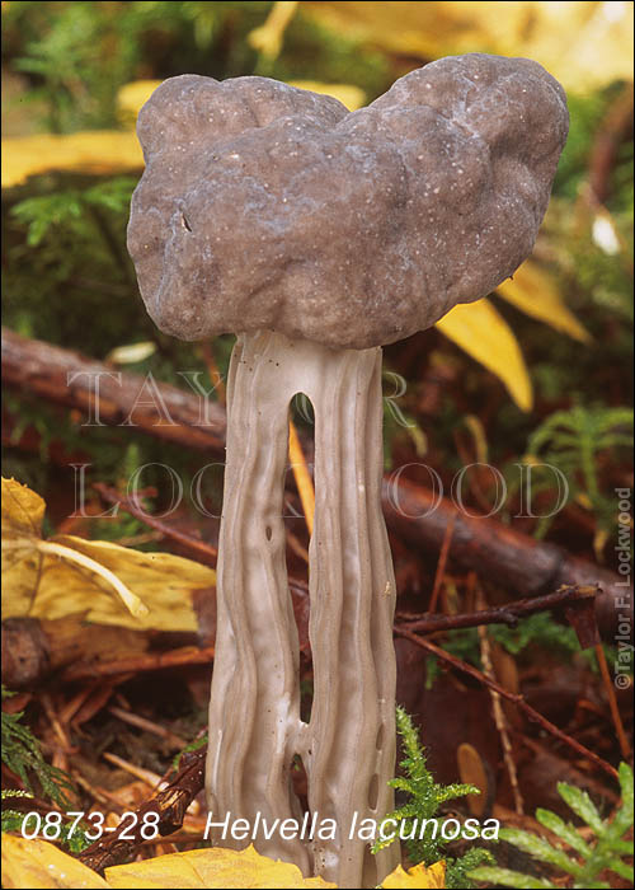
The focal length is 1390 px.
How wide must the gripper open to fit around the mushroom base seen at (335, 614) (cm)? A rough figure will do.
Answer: 2 cm.
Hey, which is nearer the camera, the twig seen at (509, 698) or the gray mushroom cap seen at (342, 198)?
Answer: The gray mushroom cap.
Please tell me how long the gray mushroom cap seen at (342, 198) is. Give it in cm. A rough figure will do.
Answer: 4 cm.
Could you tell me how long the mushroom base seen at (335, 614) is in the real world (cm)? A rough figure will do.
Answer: 6 cm.
